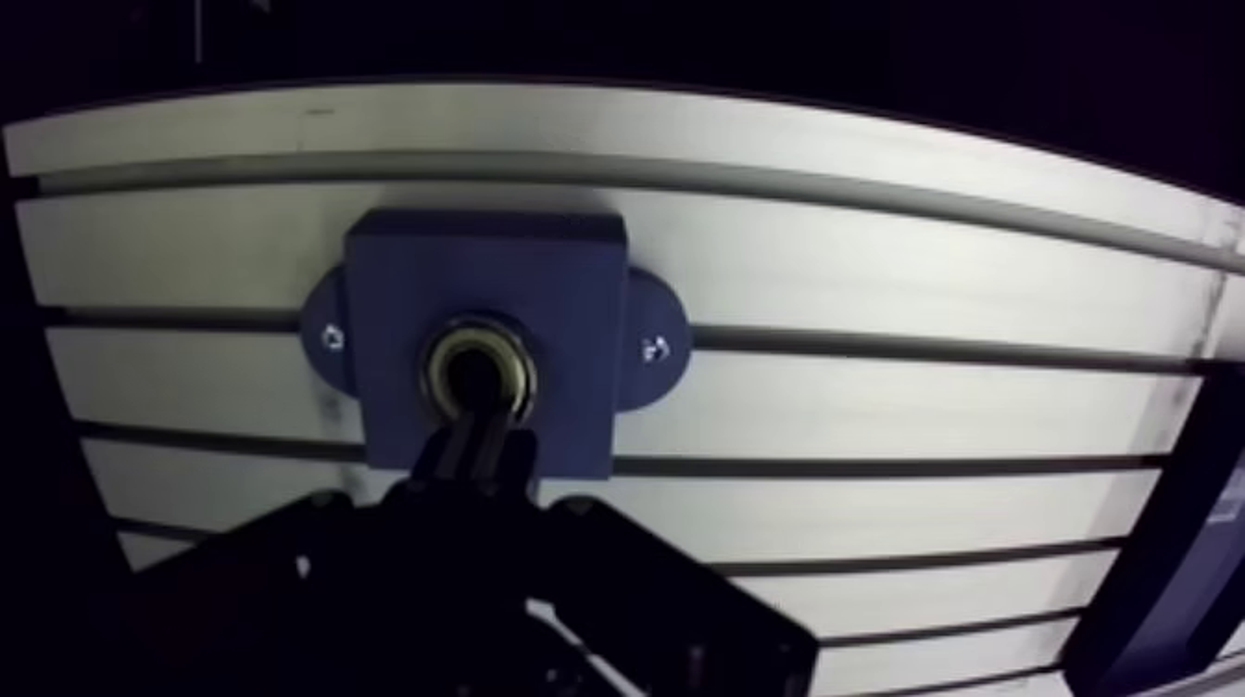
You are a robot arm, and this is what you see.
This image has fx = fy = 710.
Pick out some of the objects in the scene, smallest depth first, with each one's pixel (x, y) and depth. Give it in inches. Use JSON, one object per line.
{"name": "white slatted panel", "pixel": [499, 119], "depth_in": 7.3}
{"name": "blue mounting block", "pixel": [586, 336], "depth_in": 7.5}
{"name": "white slatted panel", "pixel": [743, 262], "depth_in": 8.2}
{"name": "white slatted panel", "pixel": [254, 384], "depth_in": 8.7}
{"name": "white slatted panel", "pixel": [712, 519], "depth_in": 10.1}
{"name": "white slatted panel", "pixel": [918, 662], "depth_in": 12.2}

